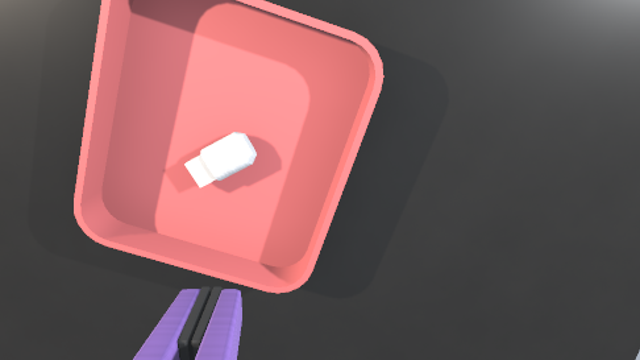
the plug near (221, 158) depth from viewpoint (cm) = 29.5
the plug near (221, 158) ↔ the spot at (323, 268) distance (cm) = 14.0
the tray near (206, 92) camera range (cm) = 29.3
the spot at (323, 268) distance from viewpoint (cm) = 35.2
closest to lens, the spot at (277, 310) or the spot at (456, 73) = spot at (456, 73)
real distance the spot at (277, 310) to the tray near (206, 92) (cm) = 21.6
